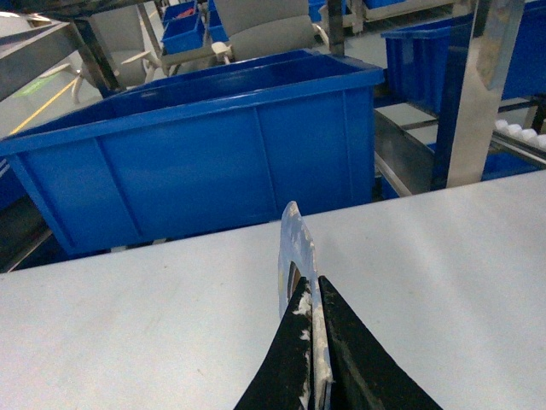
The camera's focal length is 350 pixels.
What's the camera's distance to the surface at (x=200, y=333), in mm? 300 mm.
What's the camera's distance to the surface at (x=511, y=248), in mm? 309 mm.
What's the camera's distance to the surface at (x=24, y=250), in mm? 560 mm.
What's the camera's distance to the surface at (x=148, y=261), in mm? 383 mm.
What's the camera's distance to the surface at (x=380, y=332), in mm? 269 mm.
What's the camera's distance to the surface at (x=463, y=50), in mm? 297 mm.
